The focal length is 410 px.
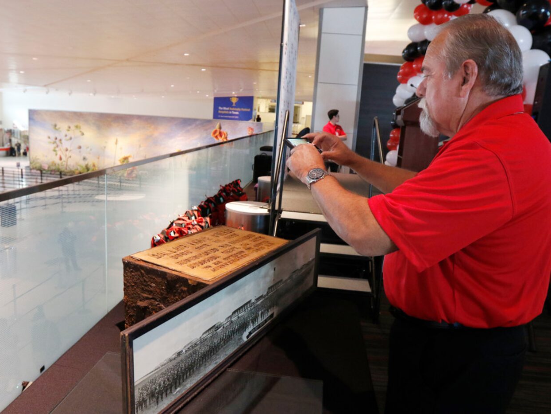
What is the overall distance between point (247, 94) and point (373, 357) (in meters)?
20.0

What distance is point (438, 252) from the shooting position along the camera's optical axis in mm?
766

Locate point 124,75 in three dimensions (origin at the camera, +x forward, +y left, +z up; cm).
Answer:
(1425, 527, 457)

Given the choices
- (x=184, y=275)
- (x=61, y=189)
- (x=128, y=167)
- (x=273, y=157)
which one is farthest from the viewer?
(x=273, y=157)

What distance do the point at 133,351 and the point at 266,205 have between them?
8.02 feet

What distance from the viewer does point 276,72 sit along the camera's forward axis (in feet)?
44.7

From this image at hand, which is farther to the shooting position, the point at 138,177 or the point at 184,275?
the point at 138,177

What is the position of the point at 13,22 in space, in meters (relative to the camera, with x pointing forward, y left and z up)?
(7.35, 4.73, 3.31)

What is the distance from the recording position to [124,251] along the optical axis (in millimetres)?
2085

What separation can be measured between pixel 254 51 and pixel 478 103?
9965mm

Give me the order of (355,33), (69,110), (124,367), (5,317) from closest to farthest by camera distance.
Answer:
(124,367)
(5,317)
(355,33)
(69,110)

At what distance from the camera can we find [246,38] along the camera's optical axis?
28.5 ft

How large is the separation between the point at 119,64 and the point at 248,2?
7342mm

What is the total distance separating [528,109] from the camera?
136 inches

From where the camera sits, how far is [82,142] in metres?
17.1

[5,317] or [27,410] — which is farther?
[5,317]

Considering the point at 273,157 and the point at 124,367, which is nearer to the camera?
the point at 124,367

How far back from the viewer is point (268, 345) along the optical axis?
3.65 ft

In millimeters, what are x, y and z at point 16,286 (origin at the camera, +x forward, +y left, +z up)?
(1319, 839, -255)

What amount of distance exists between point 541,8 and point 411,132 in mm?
1932

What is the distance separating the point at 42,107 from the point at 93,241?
26.0m

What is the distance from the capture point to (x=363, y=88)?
10.6 metres

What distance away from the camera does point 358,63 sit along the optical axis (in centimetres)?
738
